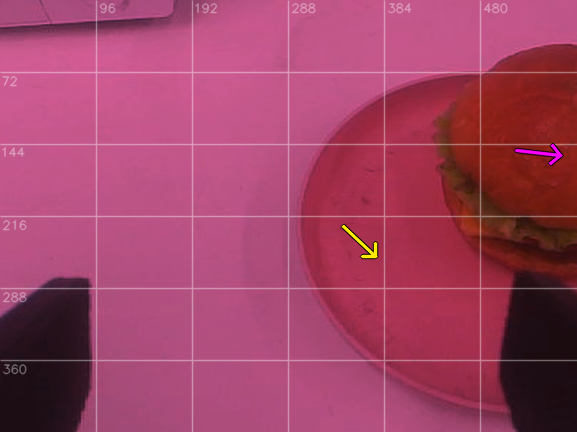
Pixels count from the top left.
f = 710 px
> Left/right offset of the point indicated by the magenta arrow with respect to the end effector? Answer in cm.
right: 12.1 centimetres
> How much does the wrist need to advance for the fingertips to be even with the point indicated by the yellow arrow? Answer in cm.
roughly 24.3 centimetres
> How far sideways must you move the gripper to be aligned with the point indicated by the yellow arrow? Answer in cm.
right: 4.9 centimetres
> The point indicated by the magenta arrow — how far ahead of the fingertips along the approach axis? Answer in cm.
roughly 19.0 centimetres
